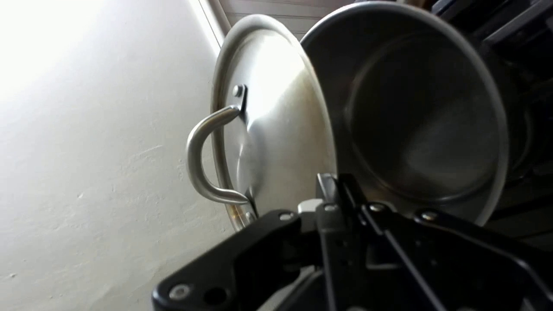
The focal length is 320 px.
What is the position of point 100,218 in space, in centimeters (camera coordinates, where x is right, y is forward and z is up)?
(-21.4, 38.1, -7.3)

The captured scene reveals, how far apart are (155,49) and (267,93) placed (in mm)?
381

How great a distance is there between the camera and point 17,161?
368 millimetres

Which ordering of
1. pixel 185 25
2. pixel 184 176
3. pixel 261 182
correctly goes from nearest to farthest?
pixel 261 182 → pixel 184 176 → pixel 185 25

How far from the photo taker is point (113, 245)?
0.375 metres

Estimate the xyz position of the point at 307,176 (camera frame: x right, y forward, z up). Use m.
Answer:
(0.018, 0.202, -0.012)

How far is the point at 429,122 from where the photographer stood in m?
0.293

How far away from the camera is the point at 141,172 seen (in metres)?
0.426

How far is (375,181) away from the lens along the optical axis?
339mm

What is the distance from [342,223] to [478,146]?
21.0 cm

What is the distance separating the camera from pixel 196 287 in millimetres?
86

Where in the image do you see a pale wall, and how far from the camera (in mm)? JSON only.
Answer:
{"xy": [108, 172], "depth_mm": 407}

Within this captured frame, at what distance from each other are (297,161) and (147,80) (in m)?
0.374

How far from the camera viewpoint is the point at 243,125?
0.256 m

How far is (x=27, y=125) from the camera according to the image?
0.388 m

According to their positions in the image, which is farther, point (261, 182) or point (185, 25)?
point (185, 25)

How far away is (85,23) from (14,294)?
0.377 meters

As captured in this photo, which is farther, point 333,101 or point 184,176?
point 184,176
